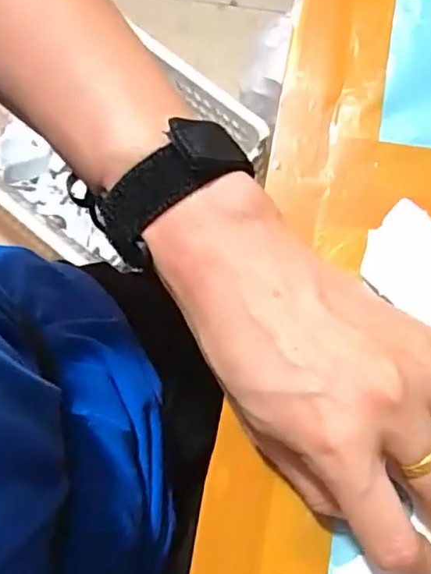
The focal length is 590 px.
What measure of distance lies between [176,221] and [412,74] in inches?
5.38

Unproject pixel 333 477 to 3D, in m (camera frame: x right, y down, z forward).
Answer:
(0.040, 0.065, 0.194)

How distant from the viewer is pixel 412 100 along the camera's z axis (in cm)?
26.6

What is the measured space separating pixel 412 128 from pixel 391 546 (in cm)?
17.8

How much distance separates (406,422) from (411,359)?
0.023m

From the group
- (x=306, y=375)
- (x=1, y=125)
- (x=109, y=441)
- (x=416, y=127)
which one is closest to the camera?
(x=306, y=375)

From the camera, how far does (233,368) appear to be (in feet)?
0.703

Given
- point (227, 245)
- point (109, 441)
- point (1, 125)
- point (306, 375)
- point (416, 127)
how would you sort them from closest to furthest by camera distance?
point (306, 375)
point (227, 245)
point (416, 127)
point (109, 441)
point (1, 125)

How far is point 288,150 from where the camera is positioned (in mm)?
273

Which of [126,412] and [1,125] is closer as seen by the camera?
[126,412]

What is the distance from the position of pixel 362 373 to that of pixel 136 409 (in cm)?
25.2

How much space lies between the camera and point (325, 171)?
270mm

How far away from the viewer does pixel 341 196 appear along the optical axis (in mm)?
267

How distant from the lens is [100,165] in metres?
0.233

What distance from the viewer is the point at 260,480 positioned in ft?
0.797

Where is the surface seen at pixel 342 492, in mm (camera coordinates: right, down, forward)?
(44, 69, 193)

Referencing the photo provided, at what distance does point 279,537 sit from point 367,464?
0.226ft

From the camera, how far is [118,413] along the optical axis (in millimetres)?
408

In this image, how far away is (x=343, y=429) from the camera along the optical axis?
0.190 metres

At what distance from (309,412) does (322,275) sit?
5.3 centimetres

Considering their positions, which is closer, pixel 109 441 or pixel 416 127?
pixel 416 127

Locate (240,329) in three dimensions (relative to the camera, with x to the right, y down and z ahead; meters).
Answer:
(0.010, 0.016, 0.216)
